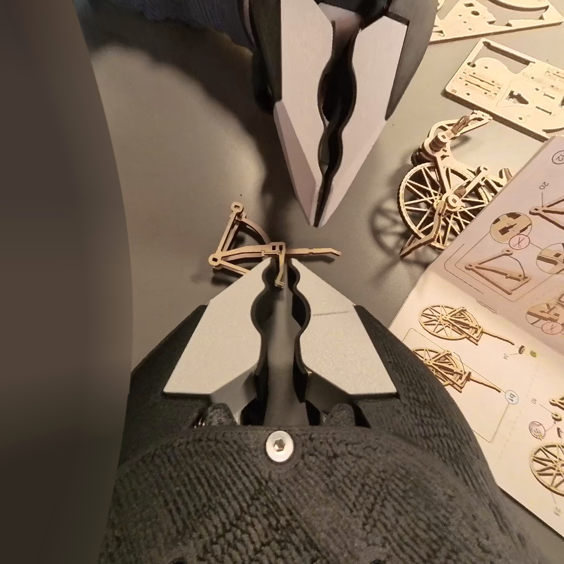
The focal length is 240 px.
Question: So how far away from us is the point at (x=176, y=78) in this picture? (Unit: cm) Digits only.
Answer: 21.4

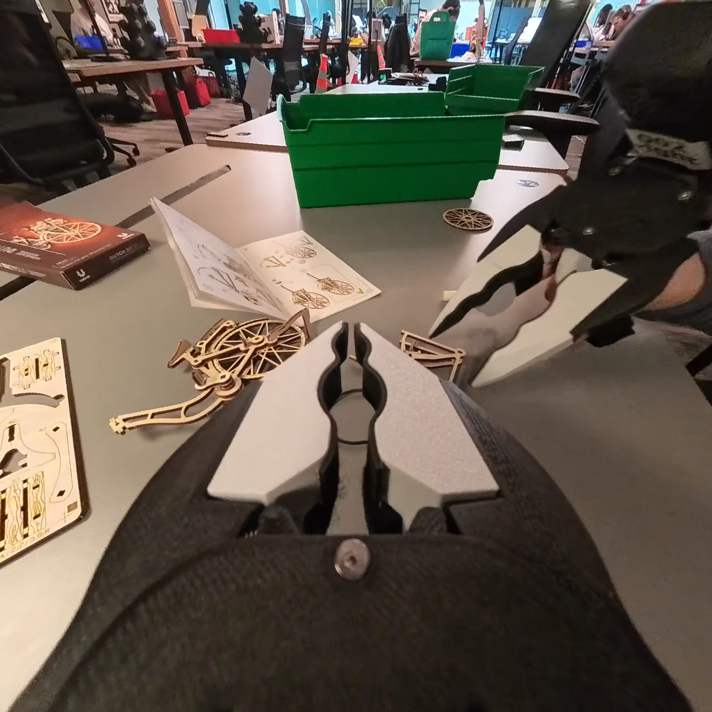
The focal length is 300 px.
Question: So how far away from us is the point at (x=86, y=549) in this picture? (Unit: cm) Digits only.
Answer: 14.4

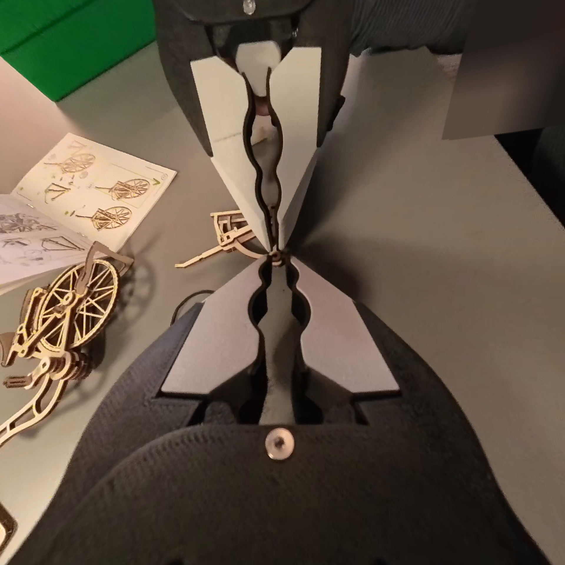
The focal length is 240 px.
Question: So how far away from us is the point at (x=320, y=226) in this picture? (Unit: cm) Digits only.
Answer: 17.0

